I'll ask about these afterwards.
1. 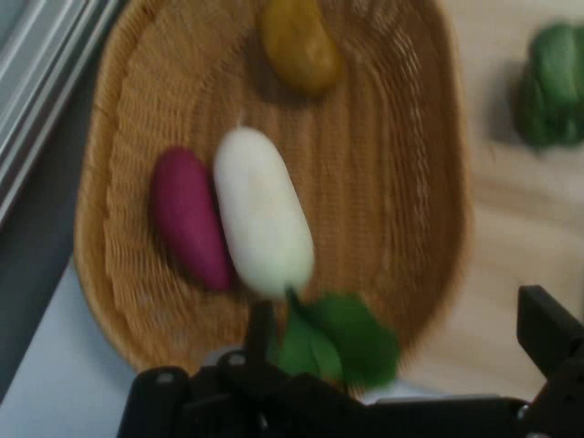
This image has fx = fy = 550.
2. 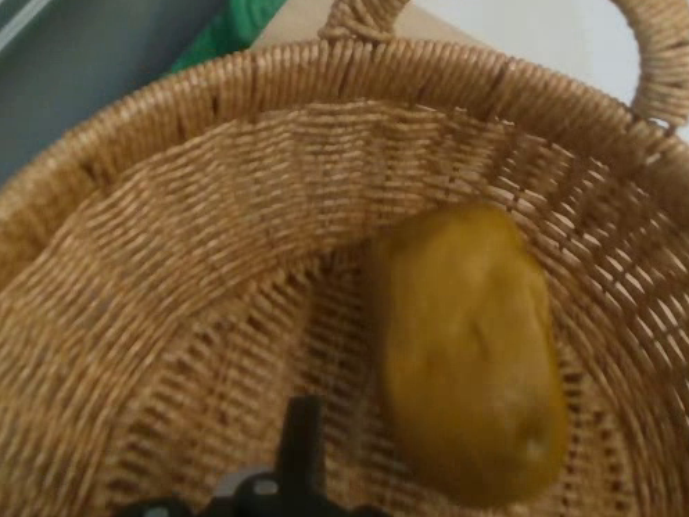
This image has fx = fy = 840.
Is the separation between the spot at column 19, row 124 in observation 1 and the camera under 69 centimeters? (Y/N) Y
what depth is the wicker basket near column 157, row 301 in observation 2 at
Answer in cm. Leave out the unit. 27.4
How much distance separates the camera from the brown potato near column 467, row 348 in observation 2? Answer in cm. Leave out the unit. 25.1
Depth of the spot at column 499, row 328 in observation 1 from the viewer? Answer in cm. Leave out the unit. 39.7
